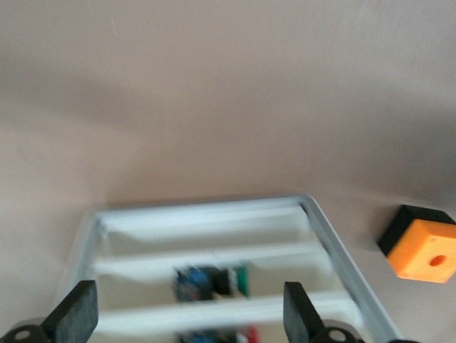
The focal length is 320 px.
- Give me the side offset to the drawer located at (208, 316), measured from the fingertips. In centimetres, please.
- Just about 0.8 centimeters right.
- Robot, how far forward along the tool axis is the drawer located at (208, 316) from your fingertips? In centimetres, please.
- About 12.2 centimeters, forward only.
